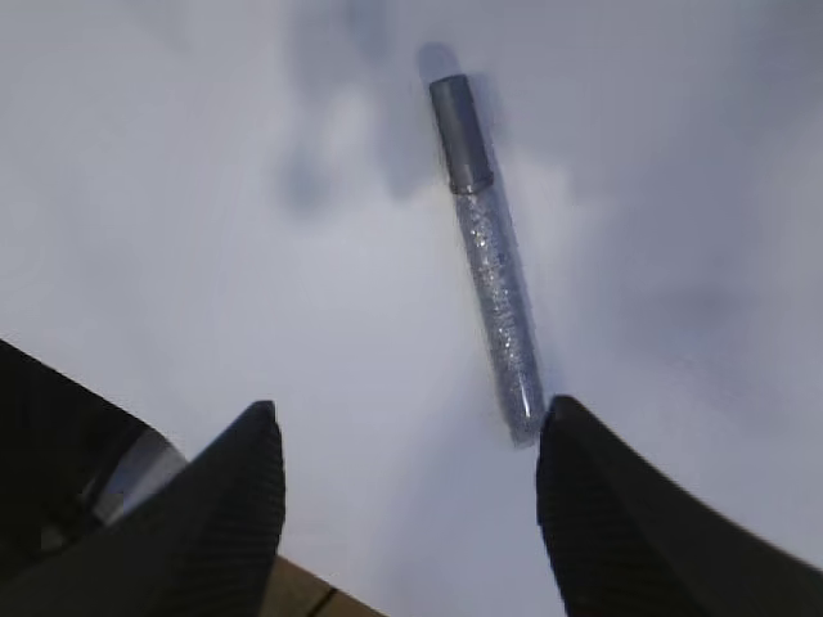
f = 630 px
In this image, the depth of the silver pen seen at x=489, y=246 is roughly 20 cm.
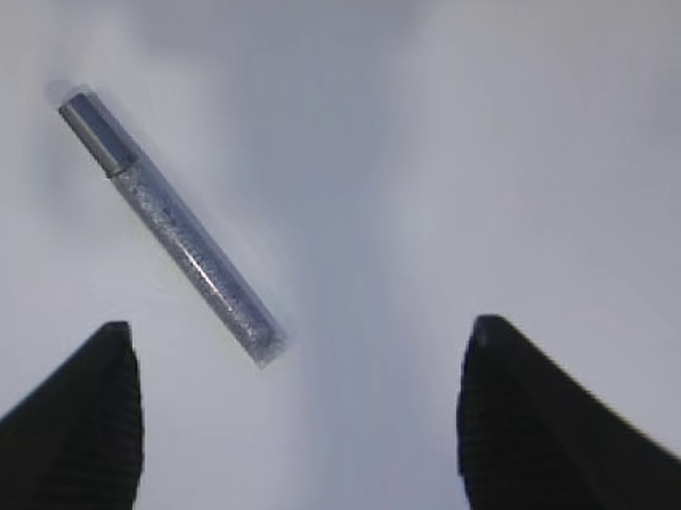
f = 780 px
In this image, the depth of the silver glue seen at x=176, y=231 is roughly 30 cm.
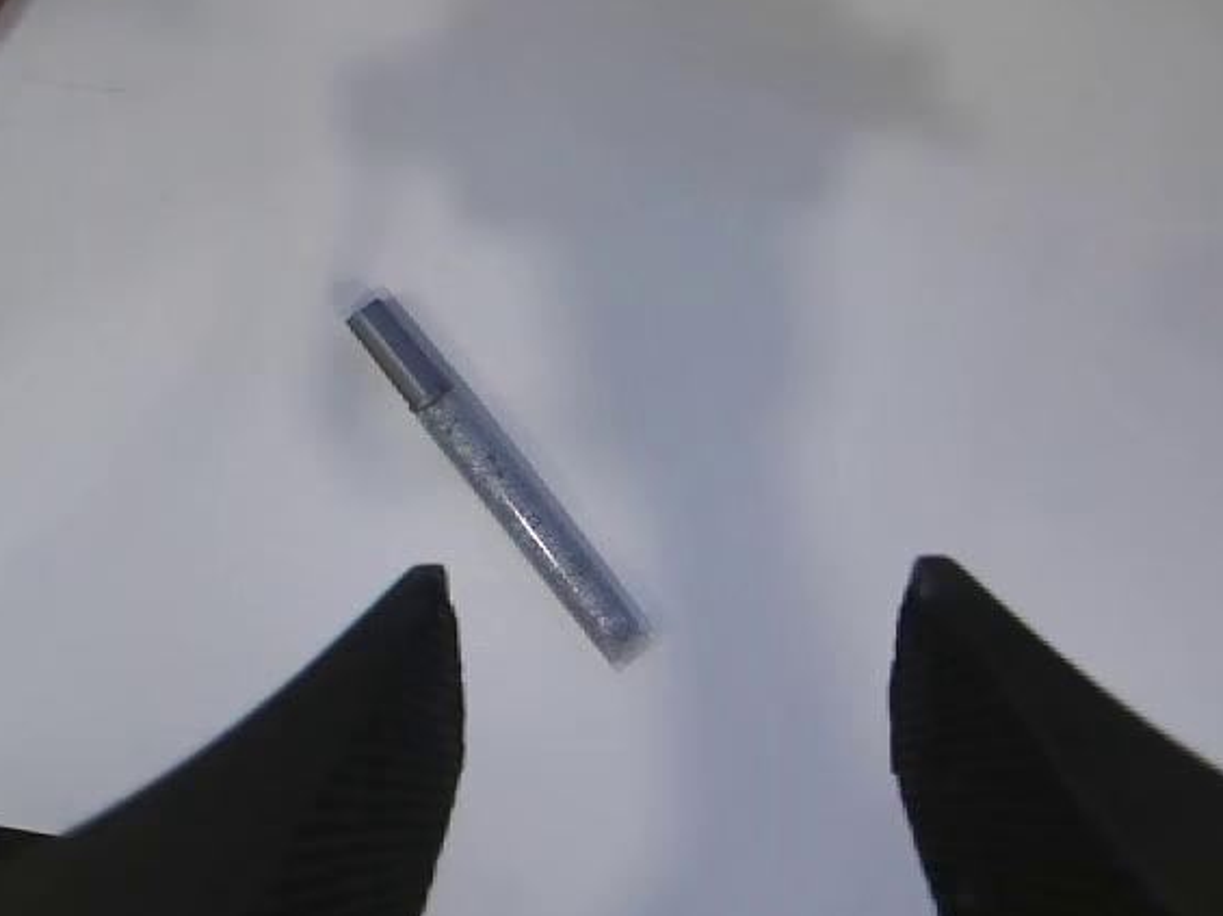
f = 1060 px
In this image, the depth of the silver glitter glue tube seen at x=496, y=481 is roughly 30 cm.
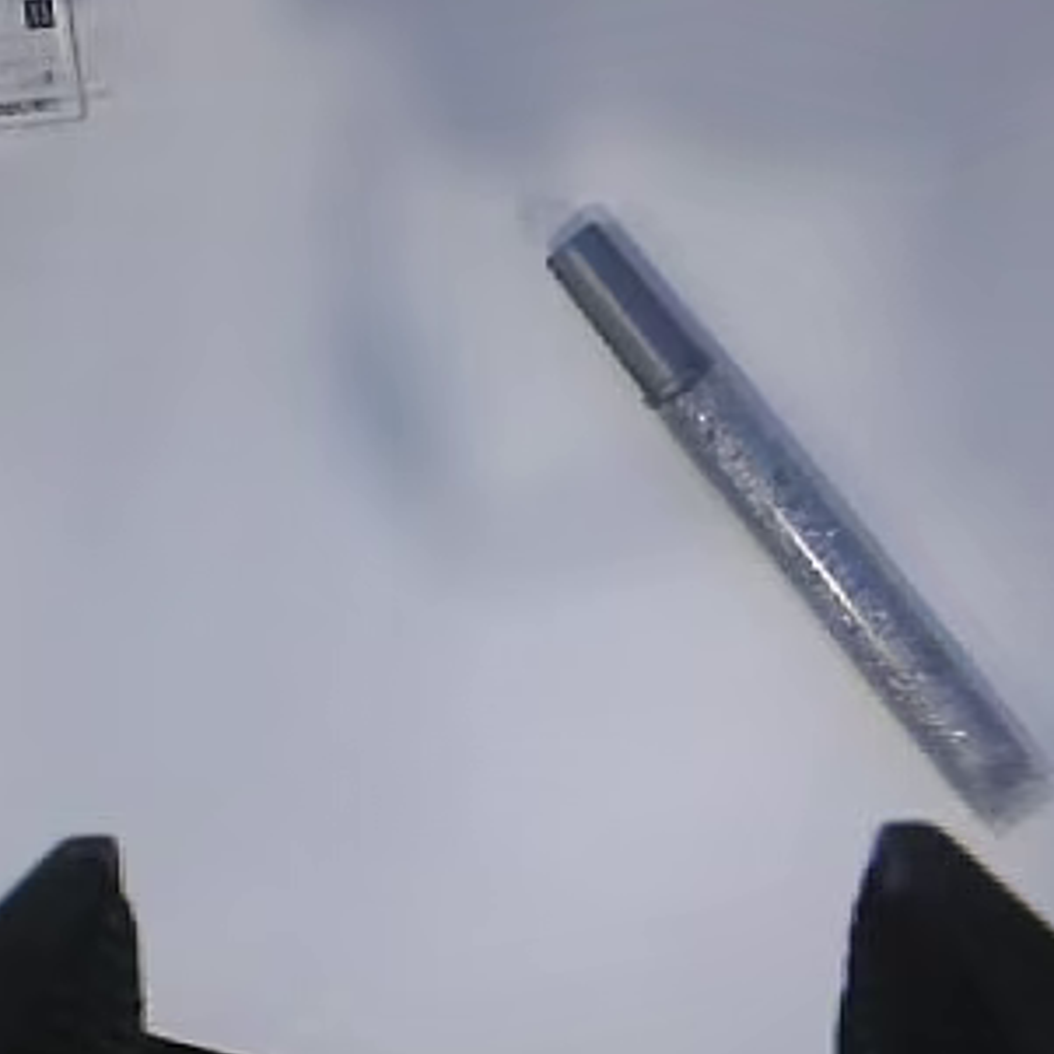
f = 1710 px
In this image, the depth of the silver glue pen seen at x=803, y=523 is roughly 30 cm.
